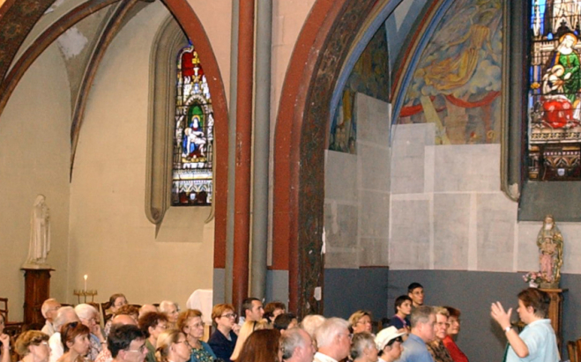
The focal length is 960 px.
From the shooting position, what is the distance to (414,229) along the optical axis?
45.1ft

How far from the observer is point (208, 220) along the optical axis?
49.9 ft

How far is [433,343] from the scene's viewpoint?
7.70 m

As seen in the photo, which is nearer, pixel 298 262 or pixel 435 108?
pixel 298 262

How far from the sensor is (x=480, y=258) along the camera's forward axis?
1331cm

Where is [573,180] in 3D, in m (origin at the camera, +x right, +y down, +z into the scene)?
(3.70, -0.01, 12.94)

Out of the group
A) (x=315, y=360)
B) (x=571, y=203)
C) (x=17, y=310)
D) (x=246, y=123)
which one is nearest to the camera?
(x=315, y=360)

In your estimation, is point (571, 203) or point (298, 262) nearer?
point (298, 262)

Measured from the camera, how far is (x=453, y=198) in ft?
44.5

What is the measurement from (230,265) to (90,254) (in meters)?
6.84

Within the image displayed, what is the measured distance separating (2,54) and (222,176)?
4776 mm

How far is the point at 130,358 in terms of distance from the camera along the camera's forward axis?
17.4 feet

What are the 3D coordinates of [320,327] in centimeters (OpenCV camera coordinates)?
(17, 85, 561)

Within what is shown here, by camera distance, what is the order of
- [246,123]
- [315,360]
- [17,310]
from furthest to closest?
[17,310] > [246,123] > [315,360]

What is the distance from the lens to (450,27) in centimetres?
1368

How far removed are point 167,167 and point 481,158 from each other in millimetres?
5368

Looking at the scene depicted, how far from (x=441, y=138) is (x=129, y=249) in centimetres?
564

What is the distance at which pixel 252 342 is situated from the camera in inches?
186

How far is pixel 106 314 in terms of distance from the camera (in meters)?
10.1

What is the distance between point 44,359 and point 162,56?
10.8 meters

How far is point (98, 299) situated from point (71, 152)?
2610 millimetres

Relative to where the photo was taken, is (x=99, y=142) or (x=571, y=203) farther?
(x=99, y=142)

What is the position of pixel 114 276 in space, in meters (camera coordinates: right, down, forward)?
(-2.98, 1.61, 16.12)
